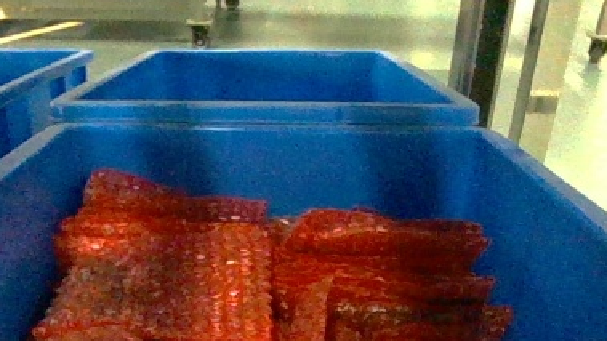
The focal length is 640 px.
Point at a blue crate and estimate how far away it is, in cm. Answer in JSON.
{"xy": [172, 87], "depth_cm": 91.5}
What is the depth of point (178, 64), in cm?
92.8
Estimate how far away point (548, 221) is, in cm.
37.2
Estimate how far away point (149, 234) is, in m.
0.455
